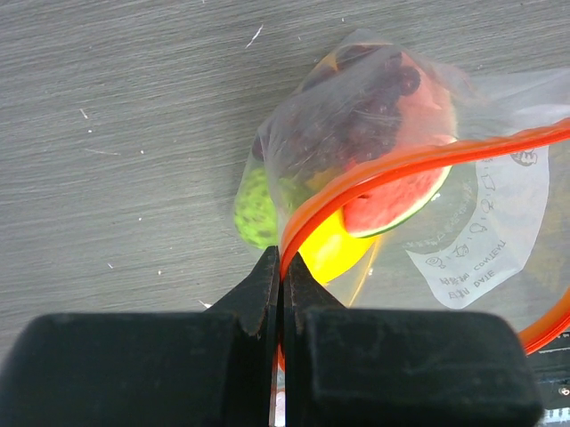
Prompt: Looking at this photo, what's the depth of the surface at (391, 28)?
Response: 32.1 cm

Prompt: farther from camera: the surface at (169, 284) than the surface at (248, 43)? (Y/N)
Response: Y

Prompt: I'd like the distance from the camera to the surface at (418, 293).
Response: 40.3 cm

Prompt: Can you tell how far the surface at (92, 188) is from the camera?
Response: 36.9 cm

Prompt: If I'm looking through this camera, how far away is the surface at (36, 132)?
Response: 35.4 cm

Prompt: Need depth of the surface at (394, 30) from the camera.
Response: 32.1 cm

